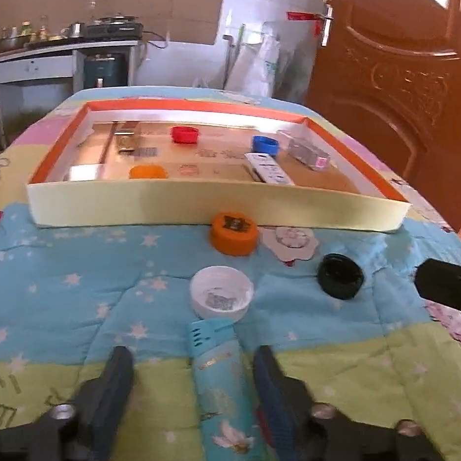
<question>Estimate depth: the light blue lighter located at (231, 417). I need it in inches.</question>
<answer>about 4.0 in</answer>
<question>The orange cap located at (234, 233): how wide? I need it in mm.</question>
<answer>about 31 mm</answer>
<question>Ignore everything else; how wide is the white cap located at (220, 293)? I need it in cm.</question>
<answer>about 3.1 cm</answer>
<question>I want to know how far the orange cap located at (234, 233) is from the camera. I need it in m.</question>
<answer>about 0.181 m</answer>
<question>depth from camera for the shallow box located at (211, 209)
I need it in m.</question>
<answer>about 0.193 m</answer>
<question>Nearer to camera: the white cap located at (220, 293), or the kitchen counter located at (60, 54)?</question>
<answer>the white cap</answer>
